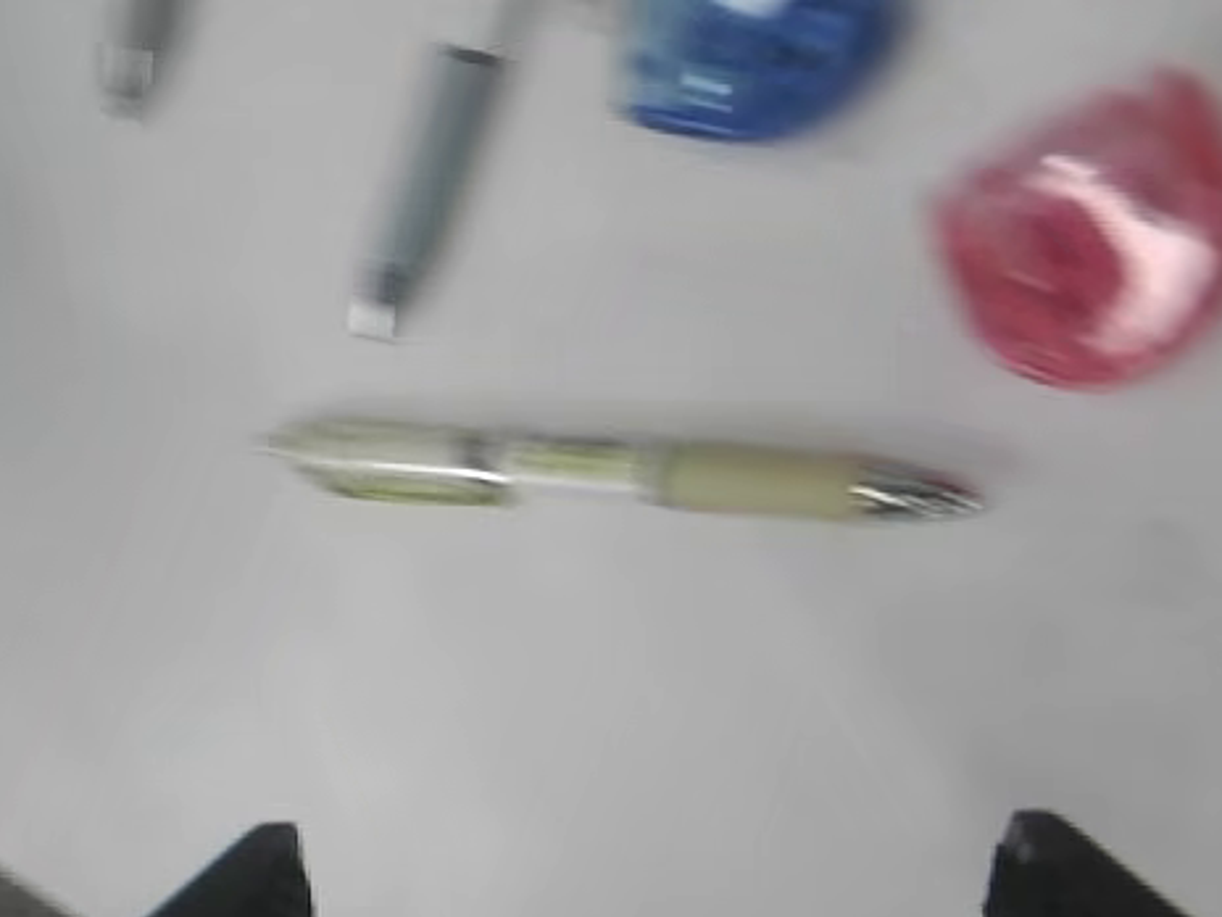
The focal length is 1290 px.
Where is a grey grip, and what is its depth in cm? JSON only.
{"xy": [470, 72], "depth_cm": 22.6}
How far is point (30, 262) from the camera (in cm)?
30.2
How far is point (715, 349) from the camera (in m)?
0.224
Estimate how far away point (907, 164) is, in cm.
20.2
